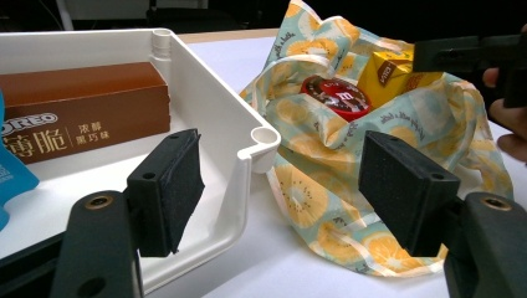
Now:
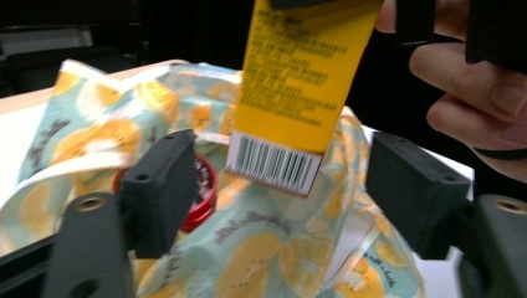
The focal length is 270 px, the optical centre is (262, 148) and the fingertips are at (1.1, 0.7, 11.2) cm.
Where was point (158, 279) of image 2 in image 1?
[340, 140]
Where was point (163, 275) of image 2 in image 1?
[343, 137]
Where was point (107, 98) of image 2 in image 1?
[313, 25]
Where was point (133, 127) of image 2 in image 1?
[335, 44]
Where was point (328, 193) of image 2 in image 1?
[451, 127]
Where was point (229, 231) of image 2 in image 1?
[388, 118]
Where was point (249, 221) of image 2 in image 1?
[400, 117]
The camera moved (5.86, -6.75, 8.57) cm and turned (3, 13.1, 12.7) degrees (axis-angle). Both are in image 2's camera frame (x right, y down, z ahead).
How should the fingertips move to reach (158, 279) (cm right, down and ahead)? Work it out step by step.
In image 1: (340, 140)
Lens distortion: small
Corrected for the turn = (340, 140) rotated by (-3, -13.1, -12.7) degrees = (275, 144)
Parallax in y = 144 - 279 = -135 px
Pixels from centre = 144 - 148 = -4 px
Depth = (focal length * move down - pixels from centre * move ahead) / parallax = (270 * (-6.75) - (-4) * 8.57) / (-135) = (-1822.5 - (-34.28)) / (-135) = -1788.22 / (-135) = 13.2 cm
Right of the camera: about -5.2 cm
Down from the camera: about 6.6 cm
Offset = (right, down, depth) - fingertips = (-5.2, 6.6, 13.2) - (1.1, 0.7, 11.2) = (-6.3, 5.9, 2.0) cm
Would closing now pinch that exact spot? no
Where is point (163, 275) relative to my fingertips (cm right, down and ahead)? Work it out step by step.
In image 1: (343, 137)
Lens distortion: small
Corrected for the turn = (343, 137) rotated by (-3, -13.1, -12.7) degrees = (277, 141)
Parallax in y = 141 - 275 = -134 px
Pixels from centre = 141 - 148 = -7 px
Depth = (focal length * move down - pixels from centre * move ahead) / parallax = (270 * (-6.75) - (-7) * 8.57) / (-134) = (-1822.5 - (-59.99)) / (-134) = -1762.51 / (-134) = 13.2 cm
Right of the camera = (x - centre x) * depth / focal length = (163 - 262) * 13.2 / 270 = -4.8 cm
Down from the camera = (y - centre y) * depth / focal length = (275 - 148) * 13.2 / 270 = 6.2 cm
Offset = (right, down, depth) - fingertips = (-4.8, 6.2, 13.2) - (1.1, 0.7, 11.2) = (-5.9, 5.5, 2.0) cm
Would closing now pinch that exact spot? no
